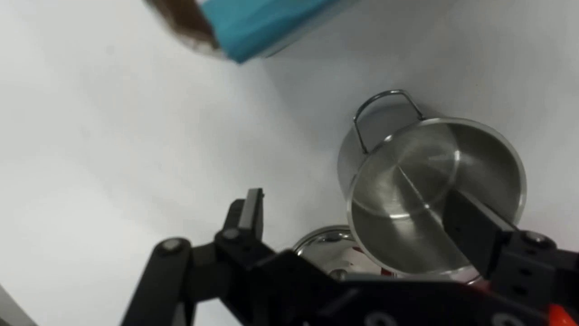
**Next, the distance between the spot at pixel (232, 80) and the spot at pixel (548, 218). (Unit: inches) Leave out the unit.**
10.2

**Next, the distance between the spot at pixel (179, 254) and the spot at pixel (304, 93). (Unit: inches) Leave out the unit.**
6.0

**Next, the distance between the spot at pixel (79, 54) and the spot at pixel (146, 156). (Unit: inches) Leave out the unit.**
3.1

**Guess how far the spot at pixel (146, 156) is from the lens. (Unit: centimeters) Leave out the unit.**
24.5

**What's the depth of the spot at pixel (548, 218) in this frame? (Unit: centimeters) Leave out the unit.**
25.4

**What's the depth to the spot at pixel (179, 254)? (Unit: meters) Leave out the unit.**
0.101

